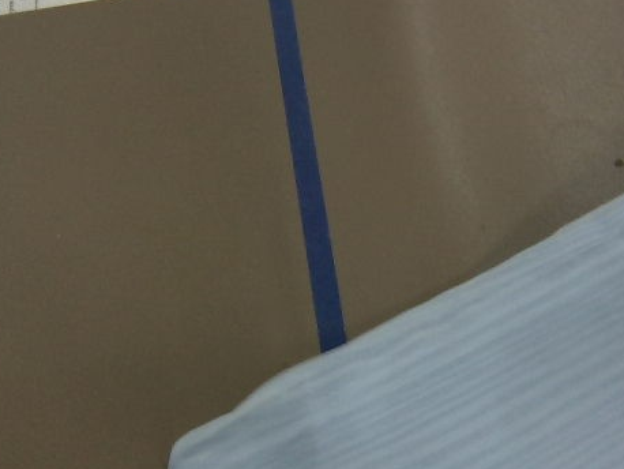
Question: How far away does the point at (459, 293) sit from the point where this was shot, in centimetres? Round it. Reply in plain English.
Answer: The camera sees the point at (459, 293) at a depth of 23 centimetres.

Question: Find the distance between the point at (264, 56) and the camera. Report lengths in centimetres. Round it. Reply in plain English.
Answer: The point at (264, 56) appears at a camera distance of 27 centimetres.

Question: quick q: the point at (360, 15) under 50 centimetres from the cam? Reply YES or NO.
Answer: YES.

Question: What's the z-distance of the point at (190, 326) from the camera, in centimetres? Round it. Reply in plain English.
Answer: The depth of the point at (190, 326) is 24 centimetres.

